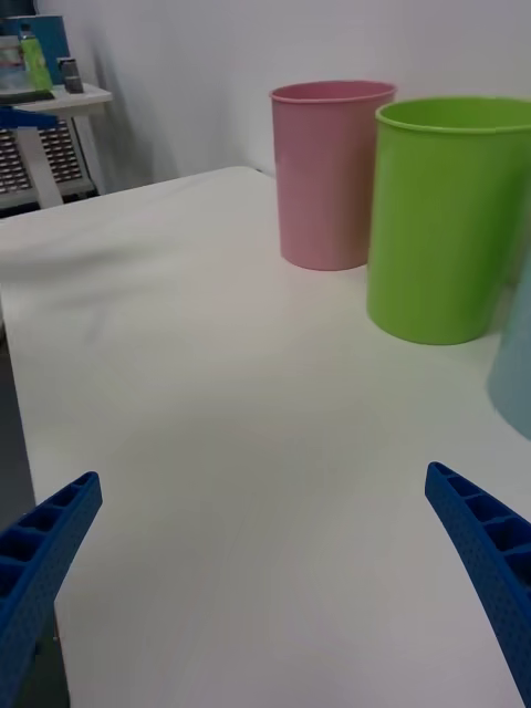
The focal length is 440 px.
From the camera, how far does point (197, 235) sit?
0.769 meters

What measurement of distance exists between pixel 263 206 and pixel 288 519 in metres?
0.684

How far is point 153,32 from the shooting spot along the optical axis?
1.261 metres

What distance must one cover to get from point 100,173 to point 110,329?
8.047 ft

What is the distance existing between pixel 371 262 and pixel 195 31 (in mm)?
920

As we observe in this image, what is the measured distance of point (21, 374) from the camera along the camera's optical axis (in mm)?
488

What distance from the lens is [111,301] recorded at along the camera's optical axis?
60.5cm

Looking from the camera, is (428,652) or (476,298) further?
(476,298)

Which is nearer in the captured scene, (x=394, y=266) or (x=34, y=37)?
(x=394, y=266)

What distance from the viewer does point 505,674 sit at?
24.7 cm

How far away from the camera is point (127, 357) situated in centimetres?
50.1

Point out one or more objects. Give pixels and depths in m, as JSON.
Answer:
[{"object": "pink bin", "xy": [325, 178], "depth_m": 0.558}]

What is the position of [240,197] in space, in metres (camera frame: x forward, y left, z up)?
(0.911, 0.043, 0.336)

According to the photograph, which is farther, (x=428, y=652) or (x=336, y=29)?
(x=336, y=29)

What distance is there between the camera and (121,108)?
1807 mm

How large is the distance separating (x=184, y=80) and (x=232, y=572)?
130.6 cm

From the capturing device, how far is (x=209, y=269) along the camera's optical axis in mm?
662

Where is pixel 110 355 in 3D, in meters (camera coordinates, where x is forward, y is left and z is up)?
(0.507, 0.176, 0.002)
